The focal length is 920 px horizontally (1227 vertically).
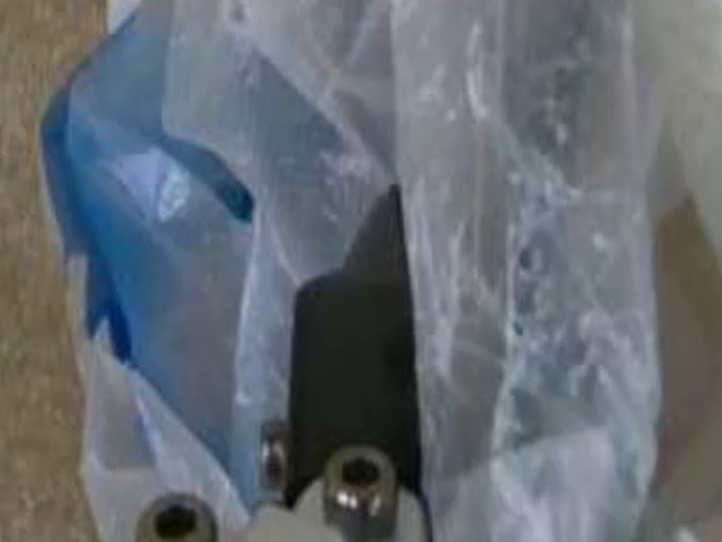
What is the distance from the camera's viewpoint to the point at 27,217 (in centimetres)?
41.4

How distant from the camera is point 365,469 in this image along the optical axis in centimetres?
9.9

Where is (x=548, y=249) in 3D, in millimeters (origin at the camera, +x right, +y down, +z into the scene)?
(21, -2, 104)

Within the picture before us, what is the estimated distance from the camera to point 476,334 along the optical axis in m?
0.103

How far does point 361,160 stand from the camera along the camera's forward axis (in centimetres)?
14.4

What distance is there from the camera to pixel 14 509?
0.378 meters

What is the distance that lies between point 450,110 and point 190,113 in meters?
0.066

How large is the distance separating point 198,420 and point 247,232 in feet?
0.085

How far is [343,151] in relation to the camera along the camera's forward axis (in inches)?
5.74

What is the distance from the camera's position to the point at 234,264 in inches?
6.27

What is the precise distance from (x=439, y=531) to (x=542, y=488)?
0.011 m

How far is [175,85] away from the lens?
163mm

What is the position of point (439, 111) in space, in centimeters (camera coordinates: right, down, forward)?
(0.9, -1.4, 10.9)

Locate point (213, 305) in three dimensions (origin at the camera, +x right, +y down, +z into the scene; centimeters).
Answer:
(-2.6, 0.5, 16.0)

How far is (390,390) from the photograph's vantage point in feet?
0.359
